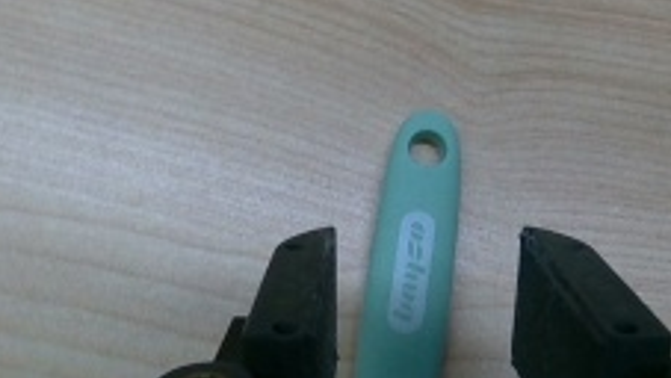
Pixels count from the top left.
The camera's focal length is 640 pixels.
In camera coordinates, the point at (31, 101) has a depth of 14.7cm.
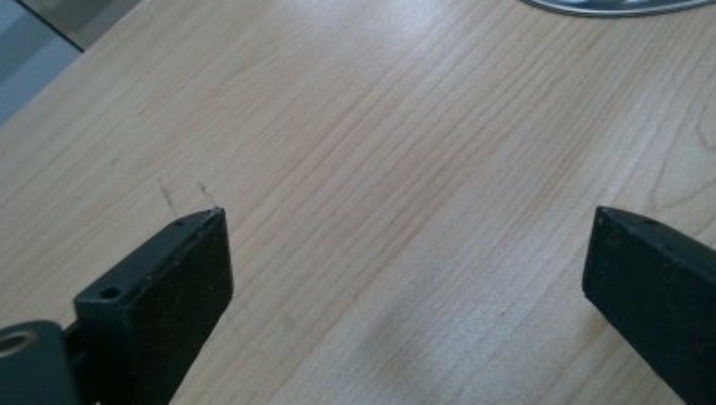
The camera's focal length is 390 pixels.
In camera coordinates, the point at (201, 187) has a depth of 22.0cm.
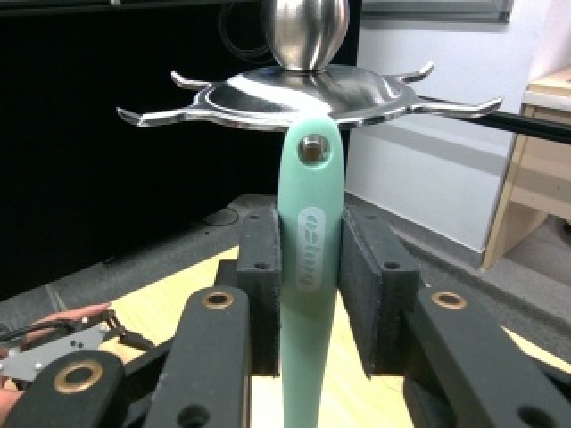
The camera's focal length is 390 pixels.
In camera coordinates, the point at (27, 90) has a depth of 121.9cm.
